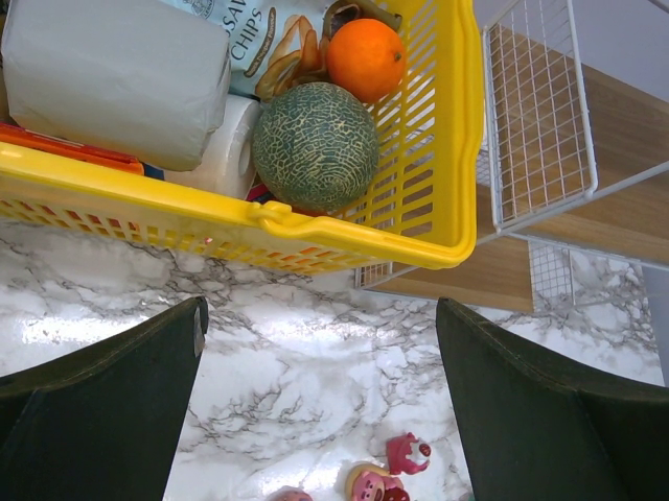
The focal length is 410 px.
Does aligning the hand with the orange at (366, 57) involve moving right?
yes
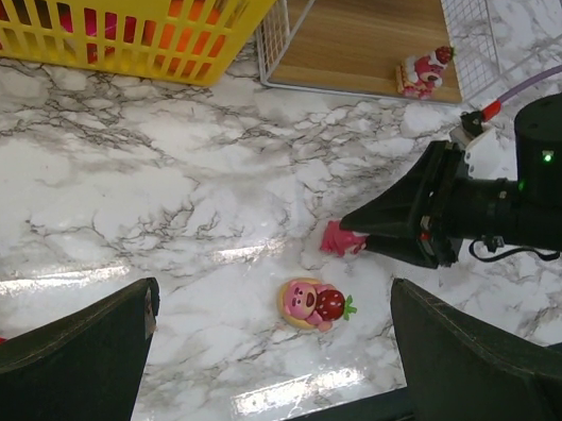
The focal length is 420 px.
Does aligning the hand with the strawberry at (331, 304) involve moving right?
yes
